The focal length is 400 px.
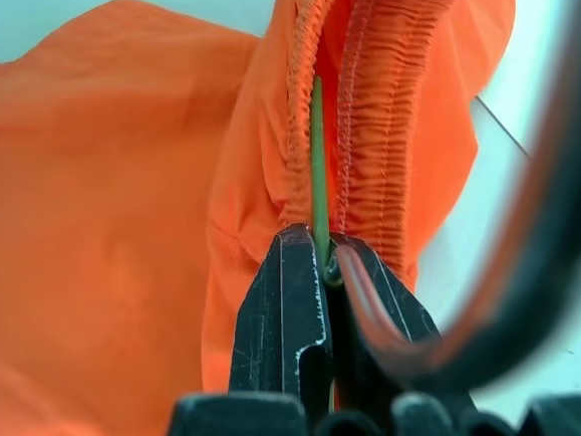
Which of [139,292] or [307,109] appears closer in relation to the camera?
[307,109]

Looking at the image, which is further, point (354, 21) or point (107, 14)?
point (107, 14)

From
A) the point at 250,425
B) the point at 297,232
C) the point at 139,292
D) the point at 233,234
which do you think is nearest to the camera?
the point at 250,425

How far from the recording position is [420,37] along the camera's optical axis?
113 millimetres

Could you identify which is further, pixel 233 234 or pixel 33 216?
pixel 33 216

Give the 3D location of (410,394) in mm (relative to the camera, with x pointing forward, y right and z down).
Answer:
(63, 19, 28)

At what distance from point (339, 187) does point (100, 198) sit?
0.160 m

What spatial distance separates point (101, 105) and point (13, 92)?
5.6 cm

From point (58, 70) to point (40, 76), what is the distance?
0.011m

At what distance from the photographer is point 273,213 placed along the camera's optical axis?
12.0 centimetres

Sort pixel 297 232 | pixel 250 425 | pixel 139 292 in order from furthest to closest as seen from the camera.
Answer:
pixel 139 292, pixel 297 232, pixel 250 425

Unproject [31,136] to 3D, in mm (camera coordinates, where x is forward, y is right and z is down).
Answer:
(224, -150, -47)

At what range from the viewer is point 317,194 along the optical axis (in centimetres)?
9.6

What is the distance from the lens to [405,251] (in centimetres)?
11.3

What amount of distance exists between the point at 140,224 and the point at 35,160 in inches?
3.04

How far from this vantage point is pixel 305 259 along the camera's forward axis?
74 mm

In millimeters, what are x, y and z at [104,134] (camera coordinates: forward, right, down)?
(230, -110, -50)

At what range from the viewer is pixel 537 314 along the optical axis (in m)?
0.065

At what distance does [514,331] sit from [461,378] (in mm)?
13

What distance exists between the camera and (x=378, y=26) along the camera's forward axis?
0.109 m

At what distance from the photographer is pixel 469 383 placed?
0.216 ft

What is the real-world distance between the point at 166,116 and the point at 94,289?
10.8 centimetres

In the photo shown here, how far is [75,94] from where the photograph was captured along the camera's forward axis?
23.0cm
